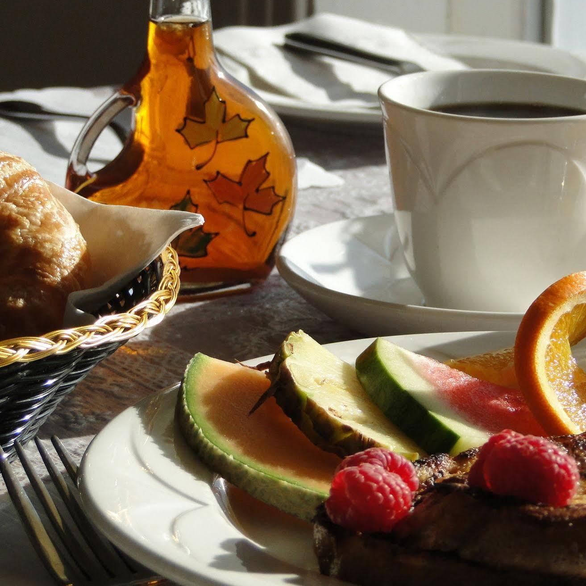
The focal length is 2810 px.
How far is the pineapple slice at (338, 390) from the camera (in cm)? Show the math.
Endpoints: (287, 336), (414, 460)
Real span ≈ 5.1 cm
Span in the image = √((414 - 287)² + (460 - 336)²) = 177 px
Distance from the camera = focal length × real span / span in the image = 2810 × 5.1 / 177 = 81.0 cm
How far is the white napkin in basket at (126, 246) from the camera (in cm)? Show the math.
Endpoints: (63, 325), (200, 215)
Real span ≈ 5.4 cm
Span in the image = √((200 - 63)² + (325 - 215)²) = 176 px
Distance from the camera = focal length × real span / span in the image = 2810 × 5.4 / 176 = 86.2 cm
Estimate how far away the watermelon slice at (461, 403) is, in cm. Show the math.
Endpoints: (355, 361), (543, 434)
Real span ≈ 5.8 cm
Span in the image = √((543 - 355)² + (434 - 361)²) = 202 px
Distance from the camera = focal length × real span / span in the image = 2810 × 5.8 / 202 = 80.7 cm
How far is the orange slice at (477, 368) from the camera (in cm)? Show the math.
Endpoints: (444, 362), (514, 352)
Real span ≈ 2.1 cm
Span in the image = √((514 - 444)² + (362 - 352)²) = 71 px
Distance from the camera = focal length × real span / span in the image = 2810 × 2.1 / 71 = 83.1 cm
